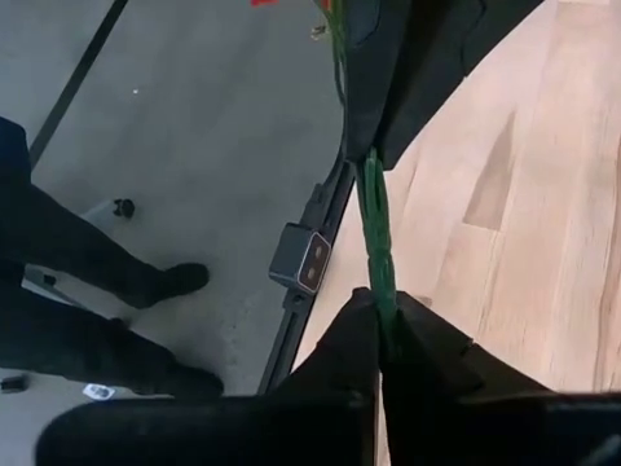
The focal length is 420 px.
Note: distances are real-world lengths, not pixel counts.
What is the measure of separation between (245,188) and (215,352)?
0.524m

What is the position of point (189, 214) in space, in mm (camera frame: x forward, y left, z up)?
(1435, 398, 62)

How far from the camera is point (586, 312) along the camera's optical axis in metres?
0.296

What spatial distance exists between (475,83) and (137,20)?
1.865m

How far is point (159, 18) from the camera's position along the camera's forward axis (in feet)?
5.905

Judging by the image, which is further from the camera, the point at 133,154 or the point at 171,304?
the point at 133,154

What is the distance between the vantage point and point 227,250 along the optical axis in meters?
1.348

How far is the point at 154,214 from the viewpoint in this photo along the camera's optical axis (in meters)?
1.475

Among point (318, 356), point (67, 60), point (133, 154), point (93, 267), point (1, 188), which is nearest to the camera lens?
point (318, 356)

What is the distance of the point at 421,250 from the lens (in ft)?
1.135

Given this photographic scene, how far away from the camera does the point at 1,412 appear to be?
138.8 centimetres

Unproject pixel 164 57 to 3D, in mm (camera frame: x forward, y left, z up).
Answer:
(1714, 574, 697)

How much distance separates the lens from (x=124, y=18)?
1.859 m

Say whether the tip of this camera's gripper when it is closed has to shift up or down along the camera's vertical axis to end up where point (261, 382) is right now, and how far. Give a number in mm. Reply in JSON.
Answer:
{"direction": "down", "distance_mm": 104}

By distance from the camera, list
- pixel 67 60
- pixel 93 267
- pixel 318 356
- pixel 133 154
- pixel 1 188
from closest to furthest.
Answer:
1. pixel 318 356
2. pixel 1 188
3. pixel 93 267
4. pixel 133 154
5. pixel 67 60

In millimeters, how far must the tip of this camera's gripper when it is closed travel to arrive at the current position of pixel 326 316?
247

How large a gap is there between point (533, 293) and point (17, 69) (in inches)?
90.46

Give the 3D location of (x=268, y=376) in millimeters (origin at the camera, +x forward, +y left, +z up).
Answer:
(347, 33, -117)

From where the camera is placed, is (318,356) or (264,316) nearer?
(318,356)

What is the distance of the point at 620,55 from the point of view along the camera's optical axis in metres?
0.353

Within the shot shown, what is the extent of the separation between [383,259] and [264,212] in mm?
1264

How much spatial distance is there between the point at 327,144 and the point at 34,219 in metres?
0.834

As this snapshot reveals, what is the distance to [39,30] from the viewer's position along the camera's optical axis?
1.985 meters

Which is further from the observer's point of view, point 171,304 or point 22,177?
point 171,304

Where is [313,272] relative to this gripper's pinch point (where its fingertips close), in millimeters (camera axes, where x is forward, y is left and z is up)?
(229, 18, -13)

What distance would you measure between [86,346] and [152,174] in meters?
0.801

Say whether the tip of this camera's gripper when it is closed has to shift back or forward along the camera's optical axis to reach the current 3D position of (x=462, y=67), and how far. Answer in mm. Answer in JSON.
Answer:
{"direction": "back", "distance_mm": 20}
